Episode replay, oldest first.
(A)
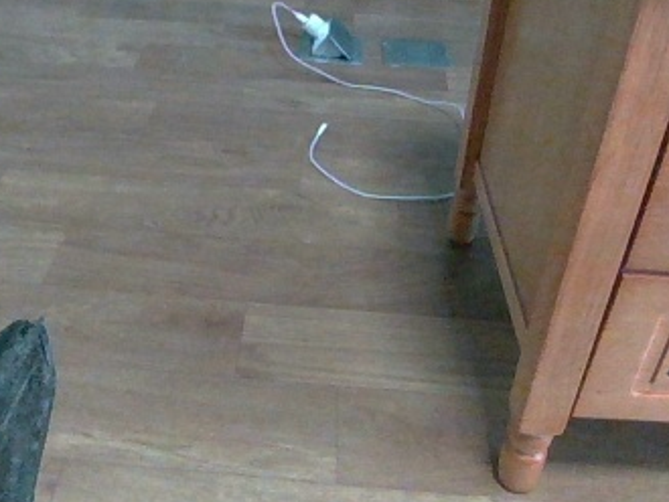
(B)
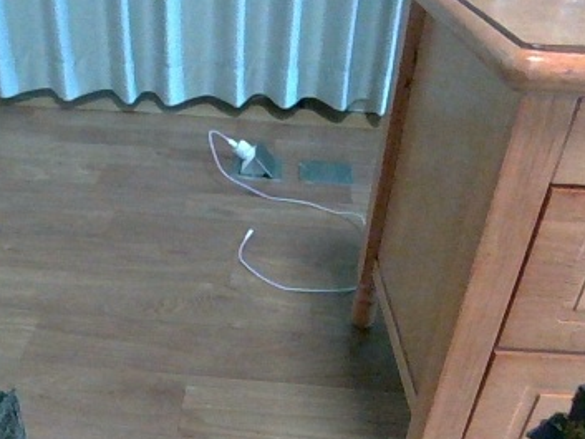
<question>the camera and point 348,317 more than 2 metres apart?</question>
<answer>No</answer>
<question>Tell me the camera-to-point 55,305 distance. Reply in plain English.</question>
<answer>Around 1.00 metres.</answer>
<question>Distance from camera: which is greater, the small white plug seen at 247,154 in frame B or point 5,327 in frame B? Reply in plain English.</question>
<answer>My answer is the small white plug seen at 247,154 in frame B.</answer>
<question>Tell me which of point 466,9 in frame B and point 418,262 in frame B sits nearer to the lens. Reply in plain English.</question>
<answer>Point 466,9 in frame B is nearer the lens.</answer>
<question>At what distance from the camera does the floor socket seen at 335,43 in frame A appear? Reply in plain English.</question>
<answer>Somewhere near 1.49 metres.</answer>
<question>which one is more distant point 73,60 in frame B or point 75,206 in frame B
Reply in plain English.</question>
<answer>Point 73,60 in frame B is farther.</answer>
